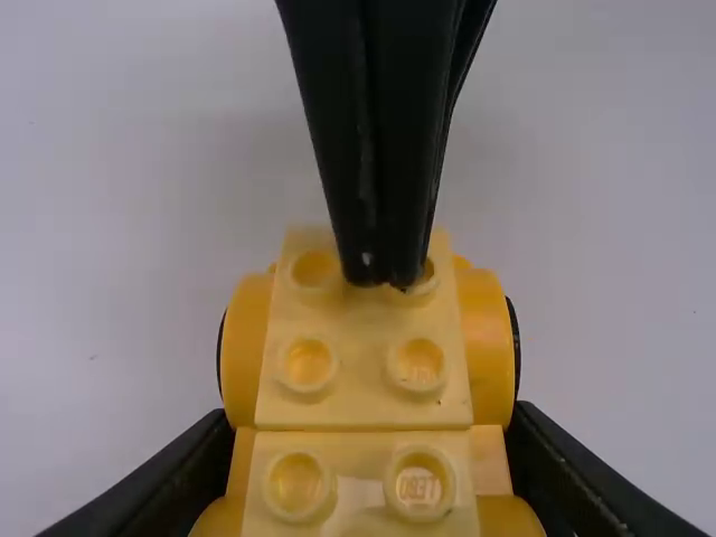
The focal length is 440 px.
whether pixel (x=310, y=94) is farther from the viewer than pixel (x=195, y=360)
(yes/no)
Answer:
no
For this image, is pixel (x=505, y=308) less than 13 cm away from the camera? (yes/no)
Answer:
yes
I need the depth offset of pixel (x=218, y=85) relative to pixel (x=198, y=350), please. [cm]
Answer:
7 cm
